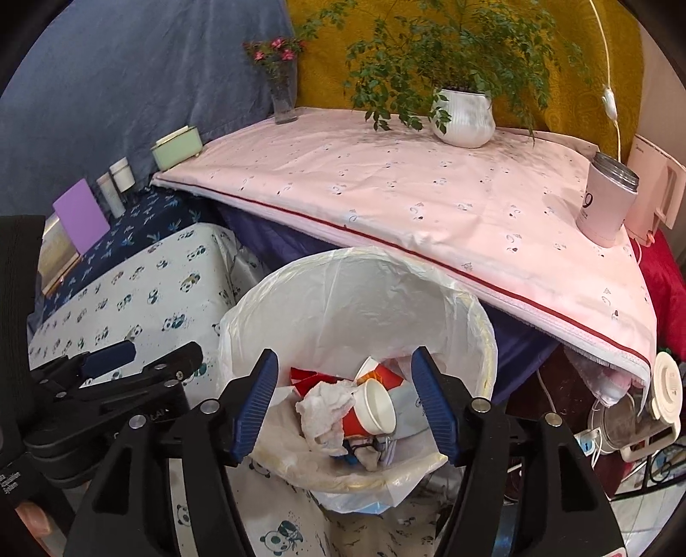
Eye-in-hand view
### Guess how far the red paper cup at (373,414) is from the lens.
27.1 centimetres

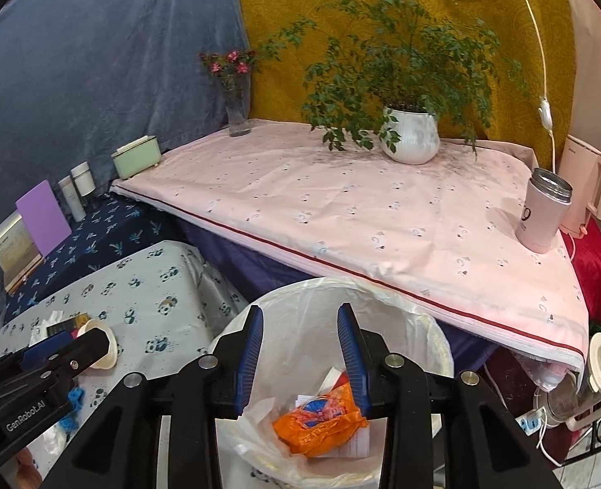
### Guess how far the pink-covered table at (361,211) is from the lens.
42.4 centimetres

